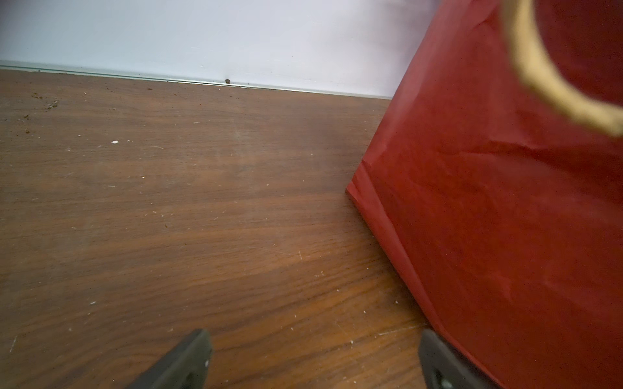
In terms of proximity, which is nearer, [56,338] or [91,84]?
[56,338]

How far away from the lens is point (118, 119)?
0.872 ft

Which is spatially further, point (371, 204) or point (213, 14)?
point (213, 14)

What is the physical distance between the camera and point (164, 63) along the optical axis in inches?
13.41

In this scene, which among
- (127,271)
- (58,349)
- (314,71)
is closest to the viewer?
(58,349)

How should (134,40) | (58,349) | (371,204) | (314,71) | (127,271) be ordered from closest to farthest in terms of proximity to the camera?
(58,349), (127,271), (371,204), (134,40), (314,71)

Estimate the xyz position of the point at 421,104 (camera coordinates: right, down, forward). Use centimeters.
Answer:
(8.2, -7.1, 16.2)

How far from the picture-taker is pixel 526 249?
0.126m

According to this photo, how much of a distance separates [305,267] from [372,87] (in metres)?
0.460

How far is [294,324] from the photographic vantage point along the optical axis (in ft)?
0.598

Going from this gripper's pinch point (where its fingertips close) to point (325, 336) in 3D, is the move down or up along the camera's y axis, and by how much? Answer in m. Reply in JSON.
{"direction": "down", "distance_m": 0.051}

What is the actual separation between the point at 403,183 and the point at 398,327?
4.87 inches

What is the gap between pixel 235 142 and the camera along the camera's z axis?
11.45 inches

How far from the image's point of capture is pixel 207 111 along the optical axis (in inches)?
12.36

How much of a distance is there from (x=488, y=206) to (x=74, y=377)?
279mm

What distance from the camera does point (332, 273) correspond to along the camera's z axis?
0.710 feet

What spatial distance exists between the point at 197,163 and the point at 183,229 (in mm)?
85

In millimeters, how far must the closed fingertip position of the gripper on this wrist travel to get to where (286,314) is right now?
99

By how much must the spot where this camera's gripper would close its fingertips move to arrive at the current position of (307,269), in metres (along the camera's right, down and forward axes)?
(-0.004, 0.007, 0.117)

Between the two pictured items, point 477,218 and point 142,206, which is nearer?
point 477,218

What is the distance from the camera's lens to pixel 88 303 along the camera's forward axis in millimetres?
158

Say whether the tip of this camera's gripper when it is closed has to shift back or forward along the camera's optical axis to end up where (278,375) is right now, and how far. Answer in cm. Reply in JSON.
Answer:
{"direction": "forward", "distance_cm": 6.5}

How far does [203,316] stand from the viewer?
0.170m

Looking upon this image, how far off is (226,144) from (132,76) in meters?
0.187

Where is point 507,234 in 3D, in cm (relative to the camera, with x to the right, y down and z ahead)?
(11.9, 1.5, 13.2)

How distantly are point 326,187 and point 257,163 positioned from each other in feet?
0.307

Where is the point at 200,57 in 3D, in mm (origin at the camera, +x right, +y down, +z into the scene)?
(-179, -227, 353)
